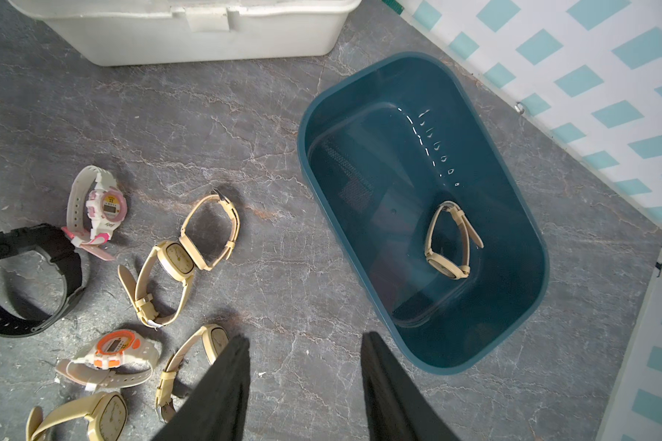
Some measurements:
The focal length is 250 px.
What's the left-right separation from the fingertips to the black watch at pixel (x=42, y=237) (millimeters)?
left 213mm
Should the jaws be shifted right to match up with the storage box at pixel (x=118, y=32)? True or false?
false
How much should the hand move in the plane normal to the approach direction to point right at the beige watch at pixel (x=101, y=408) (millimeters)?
left 160mm, down 127mm
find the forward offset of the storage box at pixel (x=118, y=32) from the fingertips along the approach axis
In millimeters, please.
about 176mm
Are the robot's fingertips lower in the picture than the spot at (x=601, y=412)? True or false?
false
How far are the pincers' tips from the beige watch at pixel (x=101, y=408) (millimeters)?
about 210mm
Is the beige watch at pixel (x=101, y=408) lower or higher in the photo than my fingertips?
lower
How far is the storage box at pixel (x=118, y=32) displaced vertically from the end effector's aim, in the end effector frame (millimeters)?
up 121mm
